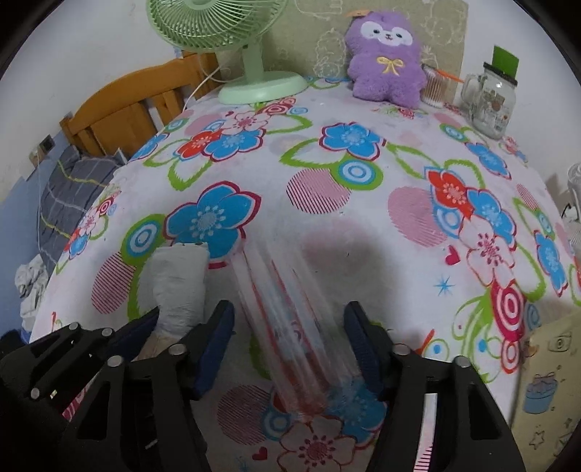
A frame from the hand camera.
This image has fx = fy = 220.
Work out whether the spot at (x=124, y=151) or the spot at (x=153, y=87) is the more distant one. The spot at (x=124, y=151).
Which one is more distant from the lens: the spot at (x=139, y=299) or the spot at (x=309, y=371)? The spot at (x=139, y=299).
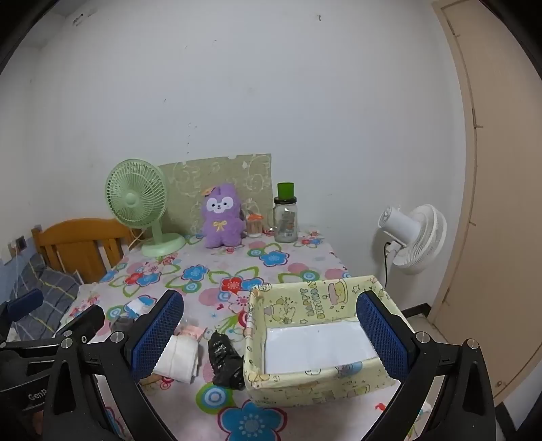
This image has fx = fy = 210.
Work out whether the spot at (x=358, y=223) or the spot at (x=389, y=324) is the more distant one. The spot at (x=358, y=223).
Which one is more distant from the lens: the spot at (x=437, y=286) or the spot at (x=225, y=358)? The spot at (x=437, y=286).
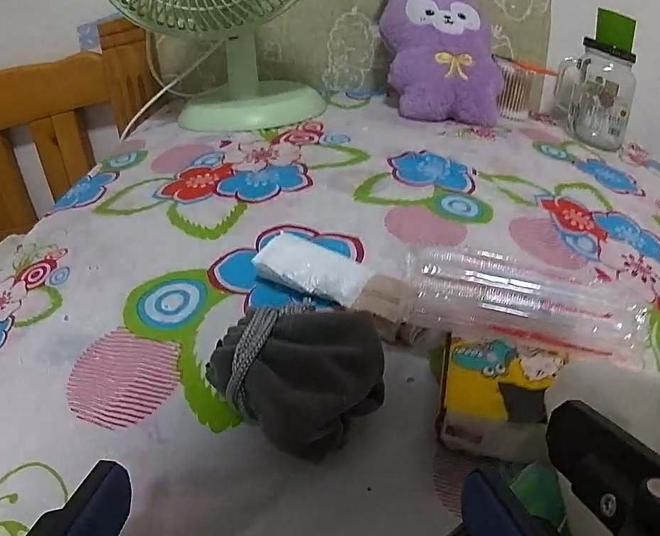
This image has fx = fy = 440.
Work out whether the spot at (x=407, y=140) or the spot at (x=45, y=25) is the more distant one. The spot at (x=45, y=25).
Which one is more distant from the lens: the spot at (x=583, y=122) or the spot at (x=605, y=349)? The spot at (x=583, y=122).
